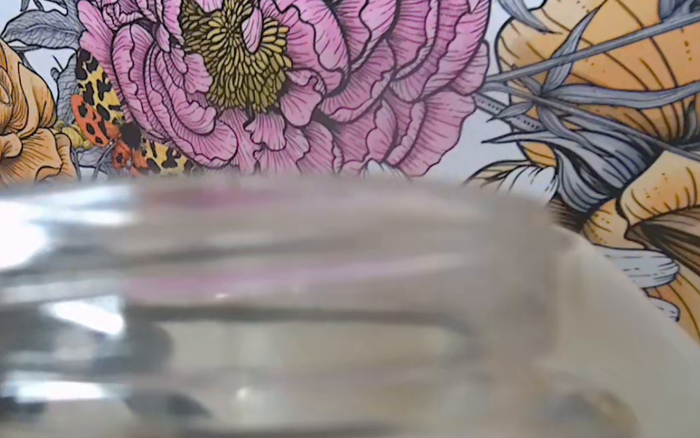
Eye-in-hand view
What's the camera depth reading for the surface at (x=575, y=102)? -> 400 mm
Relative to the camera, is the surface at (x=636, y=109) farther off than the surface at (x=286, y=102)? True or false? -> false
200 mm — is the surface at (x=624, y=180) closer than that to the camera? True or false? -> false
For this image, determine the depth of the surface at (x=441, y=141). -> 437 mm
What distance separates the surface at (x=571, y=154) from the camera? -> 417 mm
